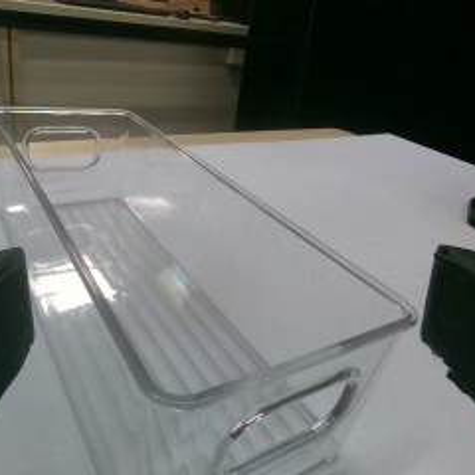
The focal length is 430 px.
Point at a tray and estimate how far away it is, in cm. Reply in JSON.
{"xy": [220, 331], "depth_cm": 23.1}
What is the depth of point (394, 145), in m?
0.657
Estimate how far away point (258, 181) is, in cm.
44.6
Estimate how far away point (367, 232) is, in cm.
37.3
